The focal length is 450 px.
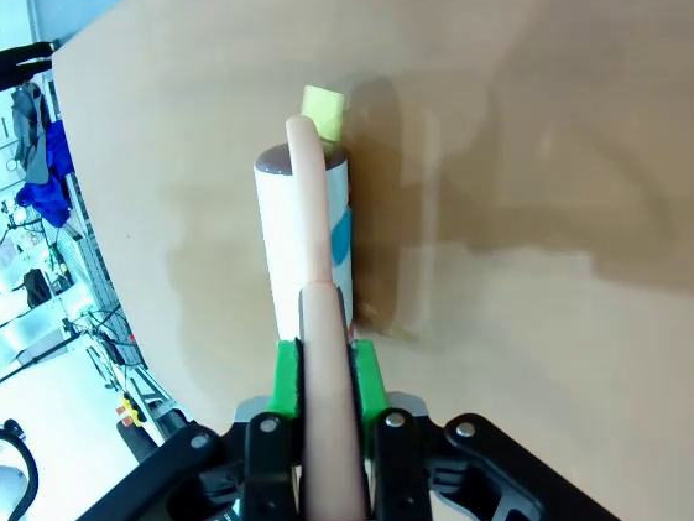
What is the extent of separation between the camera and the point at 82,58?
0.406 meters

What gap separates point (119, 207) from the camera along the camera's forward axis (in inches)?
18.88

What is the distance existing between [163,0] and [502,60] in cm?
24.3

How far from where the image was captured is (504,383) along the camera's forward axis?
7.65 inches

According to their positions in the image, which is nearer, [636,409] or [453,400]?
[636,409]

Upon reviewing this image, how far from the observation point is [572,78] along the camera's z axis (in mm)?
123

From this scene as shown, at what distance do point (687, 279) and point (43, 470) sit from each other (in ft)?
12.340

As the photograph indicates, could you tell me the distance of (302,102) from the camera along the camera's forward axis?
21.0cm

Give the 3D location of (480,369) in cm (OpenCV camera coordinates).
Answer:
(6.3, 5.1, 20.1)

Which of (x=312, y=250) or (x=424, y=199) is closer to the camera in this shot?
(x=312, y=250)

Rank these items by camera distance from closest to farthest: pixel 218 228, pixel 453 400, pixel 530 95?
pixel 530 95, pixel 453 400, pixel 218 228

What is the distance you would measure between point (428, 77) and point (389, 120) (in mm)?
28

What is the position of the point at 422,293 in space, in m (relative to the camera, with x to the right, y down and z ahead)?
(0.035, 0.016, 0.208)

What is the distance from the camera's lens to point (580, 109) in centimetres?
12.6

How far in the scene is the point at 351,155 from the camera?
204 millimetres

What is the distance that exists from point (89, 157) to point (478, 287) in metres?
0.524

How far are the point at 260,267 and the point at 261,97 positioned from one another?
0.393 ft

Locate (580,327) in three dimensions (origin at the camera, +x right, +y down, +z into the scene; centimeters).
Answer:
(9.0, 2.5, 15.6)

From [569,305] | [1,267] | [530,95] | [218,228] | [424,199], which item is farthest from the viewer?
[1,267]

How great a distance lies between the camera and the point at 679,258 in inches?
4.70

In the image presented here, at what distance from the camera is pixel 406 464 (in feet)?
0.300

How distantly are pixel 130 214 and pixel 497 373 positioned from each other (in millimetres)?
423

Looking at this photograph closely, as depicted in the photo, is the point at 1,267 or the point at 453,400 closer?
the point at 453,400
